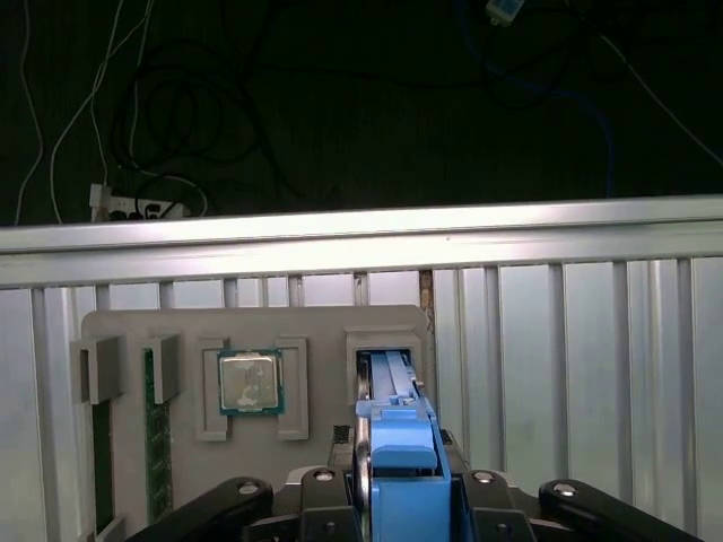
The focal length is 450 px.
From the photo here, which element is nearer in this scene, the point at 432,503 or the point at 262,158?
the point at 432,503

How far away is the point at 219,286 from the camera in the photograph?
0.27m

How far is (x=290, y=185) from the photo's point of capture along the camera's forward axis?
1.08m

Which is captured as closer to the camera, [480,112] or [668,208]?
[668,208]

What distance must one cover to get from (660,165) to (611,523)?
1288mm

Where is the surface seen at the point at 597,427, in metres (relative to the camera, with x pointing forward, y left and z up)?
(0.274, -0.146, -0.093)

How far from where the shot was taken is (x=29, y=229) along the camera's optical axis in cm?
26.9

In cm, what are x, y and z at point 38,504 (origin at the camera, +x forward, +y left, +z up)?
(27.3, 19.9, -14.0)

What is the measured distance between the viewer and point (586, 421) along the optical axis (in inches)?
10.79

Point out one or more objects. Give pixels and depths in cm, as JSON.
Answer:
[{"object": "processor", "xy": [250, 383], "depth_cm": 25.2}, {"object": "slatted aluminium table", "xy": [564, 372], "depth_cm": 27.3}, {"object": "grey fixture tray", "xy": [322, 329], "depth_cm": 26.3}, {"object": "green memory module", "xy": [156, 447], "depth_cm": 24.8}, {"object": "disk", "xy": [398, 447], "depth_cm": 11.5}, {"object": "power strip", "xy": [129, 206], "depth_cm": 104.4}]

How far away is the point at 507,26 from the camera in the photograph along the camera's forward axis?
109.2cm

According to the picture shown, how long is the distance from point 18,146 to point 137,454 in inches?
45.90

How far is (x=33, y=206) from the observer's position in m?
1.08

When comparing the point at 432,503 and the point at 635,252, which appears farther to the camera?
the point at 635,252

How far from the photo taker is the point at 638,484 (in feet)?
0.90

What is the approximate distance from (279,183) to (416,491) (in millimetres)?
1033

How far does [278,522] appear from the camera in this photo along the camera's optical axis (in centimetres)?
9.6

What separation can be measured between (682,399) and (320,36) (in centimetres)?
107.9
